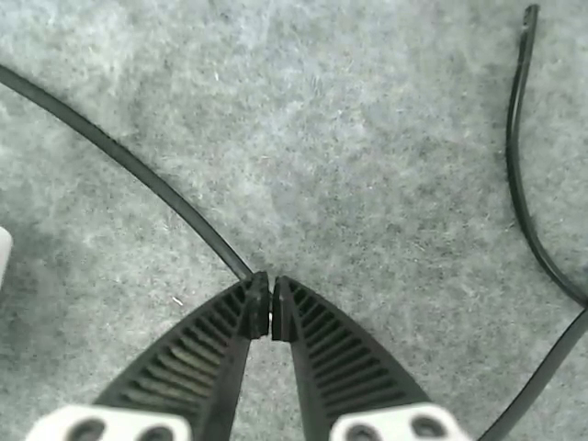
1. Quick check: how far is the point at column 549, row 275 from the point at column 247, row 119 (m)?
0.124m
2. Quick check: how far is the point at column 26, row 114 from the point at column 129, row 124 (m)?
0.035m
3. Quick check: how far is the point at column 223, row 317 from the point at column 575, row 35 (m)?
0.154m
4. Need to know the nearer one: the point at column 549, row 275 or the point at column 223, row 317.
the point at column 223, row 317
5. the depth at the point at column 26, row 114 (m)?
0.143m
